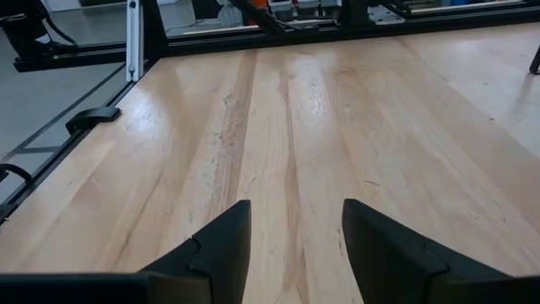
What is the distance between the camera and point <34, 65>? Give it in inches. 21.6 inches
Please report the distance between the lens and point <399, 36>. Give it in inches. 20.7 inches
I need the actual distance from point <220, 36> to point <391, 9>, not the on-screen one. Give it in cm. 31.0 centimeters
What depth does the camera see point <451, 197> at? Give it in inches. 8.2 inches
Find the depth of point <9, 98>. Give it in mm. 2547 millimeters
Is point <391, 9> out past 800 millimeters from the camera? nope
